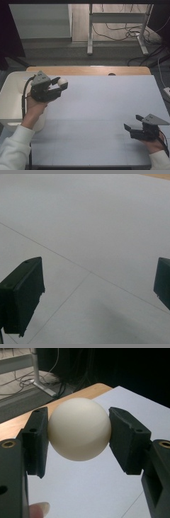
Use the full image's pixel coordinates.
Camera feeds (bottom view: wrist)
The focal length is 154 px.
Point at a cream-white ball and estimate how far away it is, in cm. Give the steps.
Pixel: (79, 429)
Endpoints: (79, 397), (79, 461)
Size in the image = 461 - 397 = 64 px
Physical size ≈ 4.5 cm
Depth = focal length × physical size / size in the image = 154 × 4.5 / 64 = 10.8 cm
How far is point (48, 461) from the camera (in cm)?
34.7
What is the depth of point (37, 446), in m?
0.082
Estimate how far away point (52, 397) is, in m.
1.854
